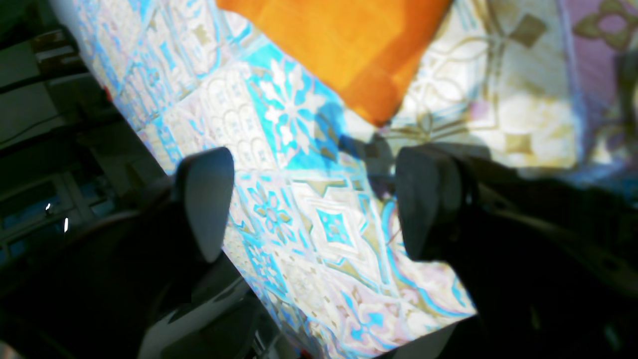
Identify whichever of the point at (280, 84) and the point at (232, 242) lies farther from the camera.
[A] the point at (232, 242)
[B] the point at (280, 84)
A
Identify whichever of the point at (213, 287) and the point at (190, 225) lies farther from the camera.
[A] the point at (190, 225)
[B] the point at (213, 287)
B
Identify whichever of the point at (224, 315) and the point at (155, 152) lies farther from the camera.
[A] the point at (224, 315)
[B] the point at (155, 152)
A
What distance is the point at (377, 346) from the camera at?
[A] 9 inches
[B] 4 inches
A
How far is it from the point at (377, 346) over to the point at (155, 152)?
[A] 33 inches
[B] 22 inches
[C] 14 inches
B
